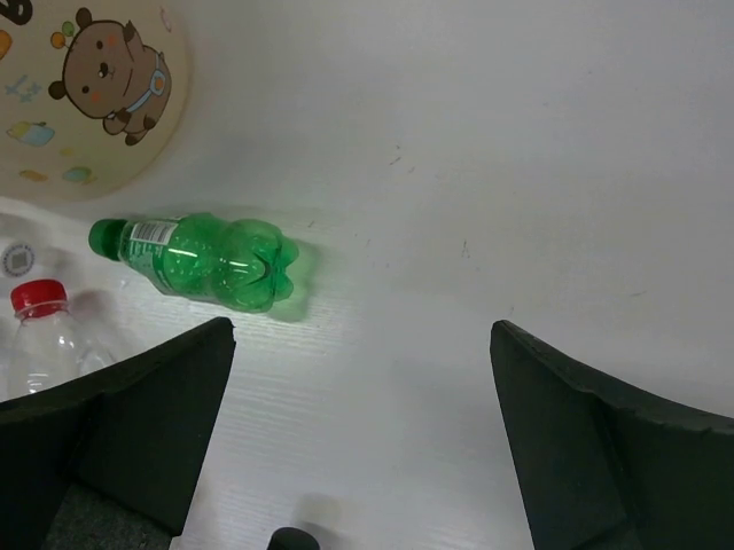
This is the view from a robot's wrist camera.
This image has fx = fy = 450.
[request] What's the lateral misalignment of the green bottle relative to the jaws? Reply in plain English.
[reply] The side offset from the fingertips to the green bottle works out to 4.3 inches to the left.
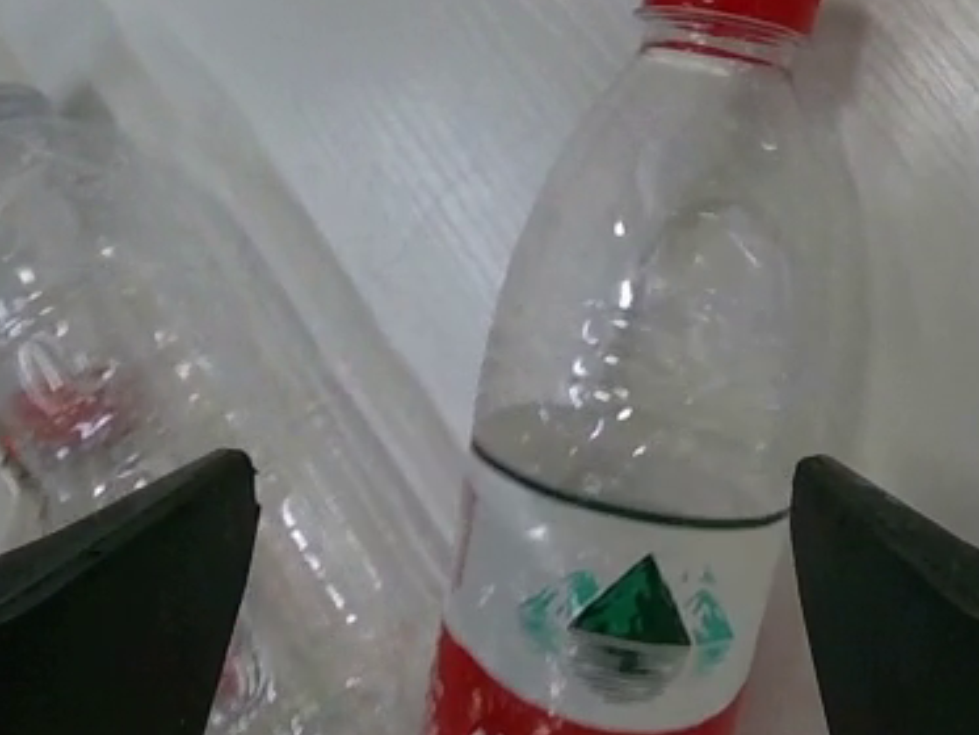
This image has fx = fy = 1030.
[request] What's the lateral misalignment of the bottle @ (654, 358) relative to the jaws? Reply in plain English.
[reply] The side offset from the fingertips to the bottle @ (654, 358) works out to 0.9 inches to the right.
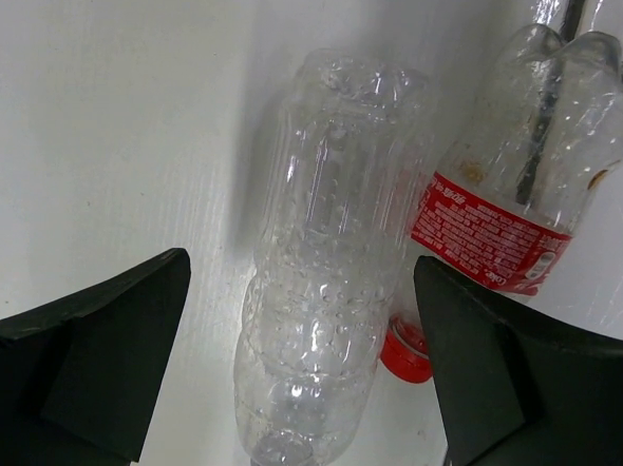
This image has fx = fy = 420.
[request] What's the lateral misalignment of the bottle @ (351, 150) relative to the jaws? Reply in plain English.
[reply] The side offset from the fingertips to the bottle @ (351, 150) works out to 0.9 inches to the right.
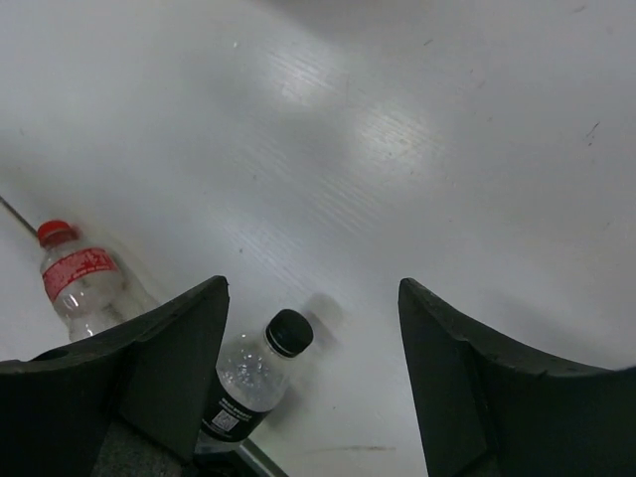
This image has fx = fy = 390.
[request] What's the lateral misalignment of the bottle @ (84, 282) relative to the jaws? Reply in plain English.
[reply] The side offset from the fingertips to the bottle @ (84, 282) works out to 8.2 inches to the left.
